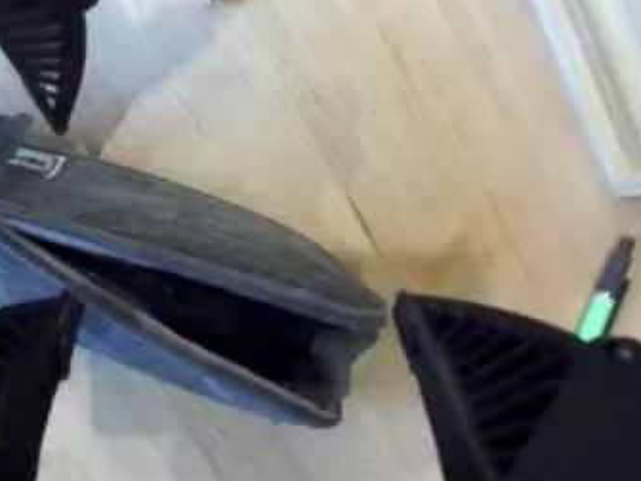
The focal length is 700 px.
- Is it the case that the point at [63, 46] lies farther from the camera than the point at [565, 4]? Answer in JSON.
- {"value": false}
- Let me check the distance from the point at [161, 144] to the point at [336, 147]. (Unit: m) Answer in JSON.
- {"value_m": 0.094}
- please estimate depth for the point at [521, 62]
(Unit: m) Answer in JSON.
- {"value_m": 0.400}
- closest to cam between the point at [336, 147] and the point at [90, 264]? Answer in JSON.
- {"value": "point at [90, 264]"}
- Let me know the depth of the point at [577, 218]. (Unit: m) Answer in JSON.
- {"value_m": 0.402}
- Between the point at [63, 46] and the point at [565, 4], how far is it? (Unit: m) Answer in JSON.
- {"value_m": 0.264}
